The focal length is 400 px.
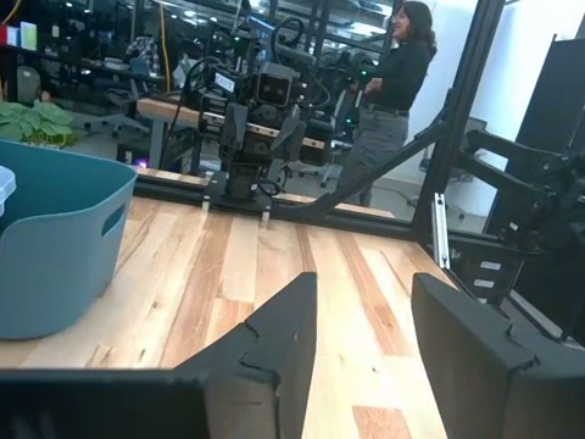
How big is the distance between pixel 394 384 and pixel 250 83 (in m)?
0.42

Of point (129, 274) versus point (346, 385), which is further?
point (129, 274)

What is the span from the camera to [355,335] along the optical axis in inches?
17.23

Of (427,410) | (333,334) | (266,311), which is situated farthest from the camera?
(333,334)

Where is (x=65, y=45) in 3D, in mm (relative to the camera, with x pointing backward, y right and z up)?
(-4041, -2184, 1680)

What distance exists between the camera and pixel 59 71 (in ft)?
13.75

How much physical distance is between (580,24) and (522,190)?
133.33 inches

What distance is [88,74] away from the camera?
13.848 ft

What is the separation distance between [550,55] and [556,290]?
1672 mm

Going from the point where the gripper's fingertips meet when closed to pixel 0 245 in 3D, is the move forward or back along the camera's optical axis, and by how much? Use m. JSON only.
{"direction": "forward", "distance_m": 0.186}

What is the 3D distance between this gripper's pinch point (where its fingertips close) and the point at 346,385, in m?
0.29

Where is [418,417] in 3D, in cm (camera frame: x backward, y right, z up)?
(-33.7, 11.2, -17.6)

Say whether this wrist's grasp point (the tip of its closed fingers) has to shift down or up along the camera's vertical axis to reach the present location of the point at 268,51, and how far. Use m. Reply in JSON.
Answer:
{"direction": "up", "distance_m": 0.269}

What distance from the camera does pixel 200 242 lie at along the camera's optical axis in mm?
595

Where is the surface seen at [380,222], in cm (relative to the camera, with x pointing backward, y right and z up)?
(-79.7, 18.2, -0.6)

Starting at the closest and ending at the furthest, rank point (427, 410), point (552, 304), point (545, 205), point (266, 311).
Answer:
point (266, 311) → point (427, 410) → point (545, 205) → point (552, 304)

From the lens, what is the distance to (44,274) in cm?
32.3

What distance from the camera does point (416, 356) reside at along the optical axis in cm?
41.9

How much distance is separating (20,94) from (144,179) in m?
4.41

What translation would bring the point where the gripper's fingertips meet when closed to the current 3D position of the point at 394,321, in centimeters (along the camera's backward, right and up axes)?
(-37.6, 10.7, -10.7)

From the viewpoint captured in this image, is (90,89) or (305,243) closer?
(305,243)

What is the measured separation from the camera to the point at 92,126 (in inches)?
172.10

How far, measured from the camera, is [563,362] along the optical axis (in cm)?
5.6

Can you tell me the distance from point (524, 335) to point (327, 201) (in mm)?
692

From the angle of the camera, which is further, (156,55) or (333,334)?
(156,55)

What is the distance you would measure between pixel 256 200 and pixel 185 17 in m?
3.87

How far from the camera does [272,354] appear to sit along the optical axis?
2.48 inches
